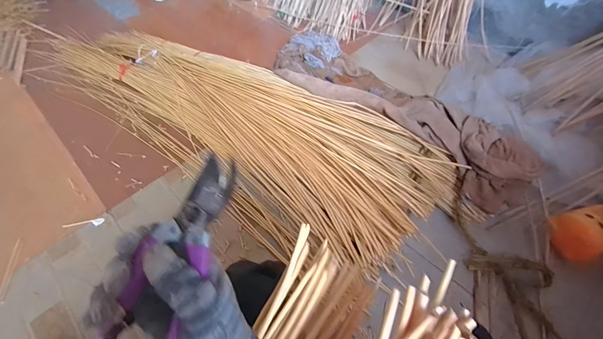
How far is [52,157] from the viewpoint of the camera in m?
0.99

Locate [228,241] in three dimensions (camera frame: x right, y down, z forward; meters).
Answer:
(-0.222, 0.219, 0.888)

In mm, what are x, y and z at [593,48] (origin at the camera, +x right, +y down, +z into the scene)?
(926, -385, 959)

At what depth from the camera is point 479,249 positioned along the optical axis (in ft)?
2.72

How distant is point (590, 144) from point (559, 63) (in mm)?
293

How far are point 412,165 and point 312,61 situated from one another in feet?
2.14

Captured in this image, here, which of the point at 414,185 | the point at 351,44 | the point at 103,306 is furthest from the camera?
the point at 351,44

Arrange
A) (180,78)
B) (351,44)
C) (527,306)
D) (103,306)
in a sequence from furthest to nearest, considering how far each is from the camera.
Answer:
(351,44) → (180,78) → (527,306) → (103,306)

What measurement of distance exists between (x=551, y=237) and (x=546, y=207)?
8.5 cm

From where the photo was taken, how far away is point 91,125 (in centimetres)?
115.2

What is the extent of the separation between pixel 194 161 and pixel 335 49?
30.30 inches

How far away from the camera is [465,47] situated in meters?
1.29

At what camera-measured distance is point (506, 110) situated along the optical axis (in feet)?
3.47

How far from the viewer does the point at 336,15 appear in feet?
4.54

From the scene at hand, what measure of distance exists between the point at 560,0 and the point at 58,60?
6.746 feet

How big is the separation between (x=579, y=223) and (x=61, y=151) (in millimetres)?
1580

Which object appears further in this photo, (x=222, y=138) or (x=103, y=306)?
(x=222, y=138)

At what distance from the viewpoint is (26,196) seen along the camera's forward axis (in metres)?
0.94

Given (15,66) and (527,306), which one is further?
(15,66)

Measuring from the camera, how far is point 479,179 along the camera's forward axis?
80.0 cm

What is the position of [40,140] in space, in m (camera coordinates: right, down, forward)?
(-0.894, -0.099, 0.994)

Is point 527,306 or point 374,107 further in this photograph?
point 374,107

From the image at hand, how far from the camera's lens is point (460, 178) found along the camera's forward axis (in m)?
0.84
